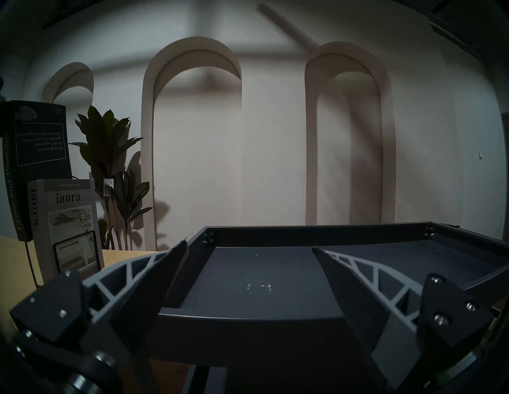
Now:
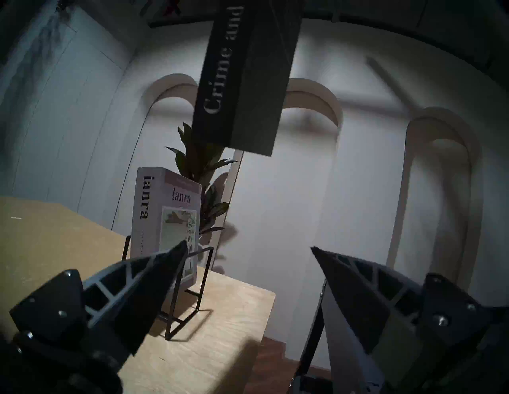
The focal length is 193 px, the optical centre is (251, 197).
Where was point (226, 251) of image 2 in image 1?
[163, 228]
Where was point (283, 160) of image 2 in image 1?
[193, 124]
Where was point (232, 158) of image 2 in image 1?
[139, 135]
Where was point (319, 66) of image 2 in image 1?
[209, 21]
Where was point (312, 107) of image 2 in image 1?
[212, 64]
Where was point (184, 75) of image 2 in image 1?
[76, 63]
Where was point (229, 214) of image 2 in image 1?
[157, 191]
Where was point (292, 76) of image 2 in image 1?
[183, 36]
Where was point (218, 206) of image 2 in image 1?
[139, 188]
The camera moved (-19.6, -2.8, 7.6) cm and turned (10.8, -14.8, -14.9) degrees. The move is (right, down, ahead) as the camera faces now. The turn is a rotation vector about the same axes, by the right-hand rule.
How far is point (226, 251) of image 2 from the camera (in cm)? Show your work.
Match in image 1: (163, 228)
Lens distortion: small
With the camera's turn undone = (163, 228) rotated by (-10.8, 14.8, 14.9) degrees = (206, 246)
Disparity in x = 206 - 226 = -20 px
Pixels from centre = 206 - 251 = -45 px
Depth = (focal length * move right - pixels from centre * move ahead) / disparity = (193 * (-19.6) - (-45) * 7.6) / (-20) = (-3782.8 - (-342)) / (-20) = -3440.8 / (-20) = 172.0 cm
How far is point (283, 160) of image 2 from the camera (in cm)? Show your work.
Match in image 1: (193, 124)
Lens distortion: small
With the camera's turn undone = (193, 124) rotated by (-10.8, 14.8, 14.9) degrees = (260, 160)
Disparity in x = 260 - 283 = -23 px
Pixels from centre = 260 - 251 = 9 px
Depth = (focal length * move right - pixels from centre * move ahead) / disparity = (193 * (-19.6) - 9 * 7.6) / (-23) = (-3782.8 - 68.4) / (-23) = -3851.2 / (-23) = 167.4 cm
